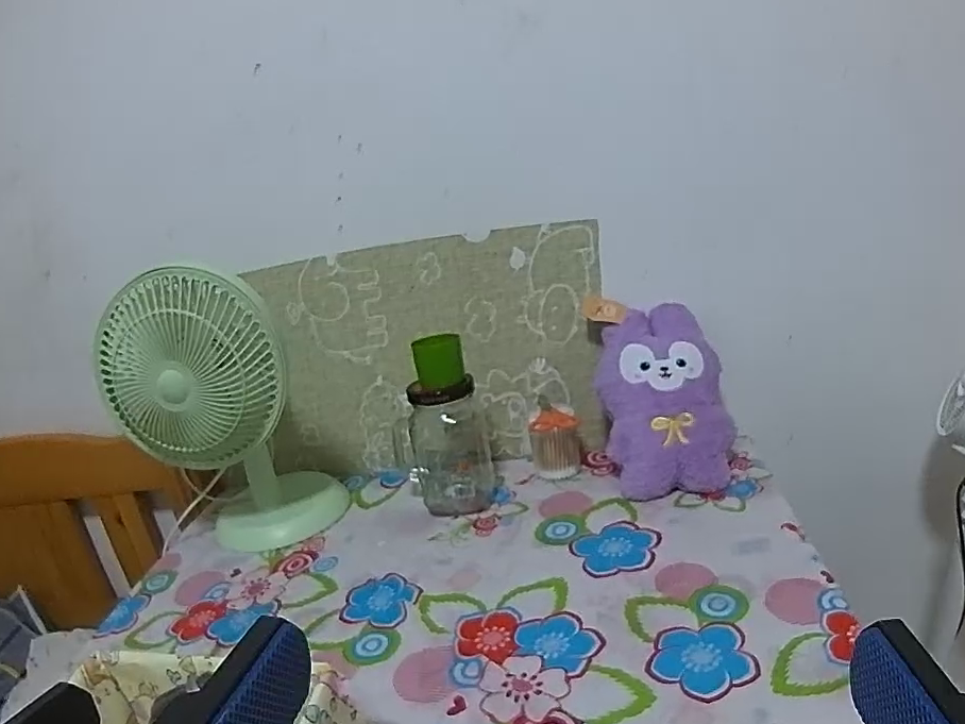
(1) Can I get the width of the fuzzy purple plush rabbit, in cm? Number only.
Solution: 12.2
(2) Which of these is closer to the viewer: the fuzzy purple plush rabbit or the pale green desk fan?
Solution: pale green desk fan
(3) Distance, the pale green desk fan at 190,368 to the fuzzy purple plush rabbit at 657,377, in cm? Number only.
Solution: 47.5
